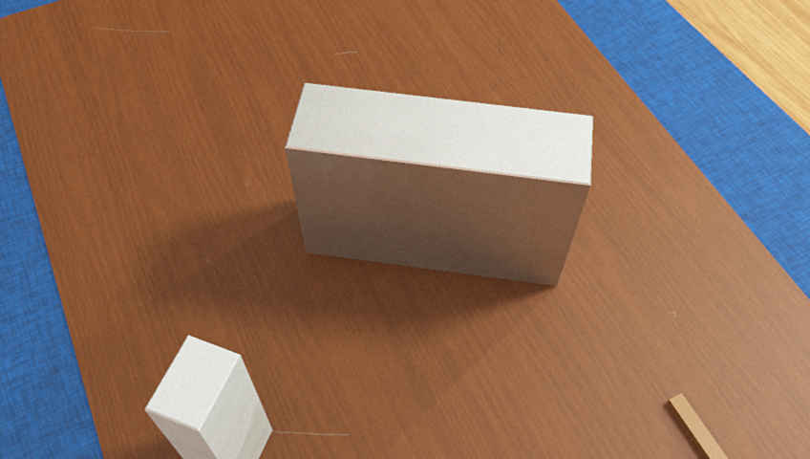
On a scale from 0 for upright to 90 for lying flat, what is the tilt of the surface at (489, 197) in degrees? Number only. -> 0
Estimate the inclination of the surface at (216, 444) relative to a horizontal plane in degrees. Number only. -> 90
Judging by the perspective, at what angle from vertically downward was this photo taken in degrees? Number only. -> 33
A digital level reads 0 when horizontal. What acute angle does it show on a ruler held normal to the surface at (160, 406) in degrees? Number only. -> 90
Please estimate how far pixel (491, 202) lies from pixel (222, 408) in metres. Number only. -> 0.166
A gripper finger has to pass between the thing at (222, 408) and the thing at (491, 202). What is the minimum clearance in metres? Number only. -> 0.105
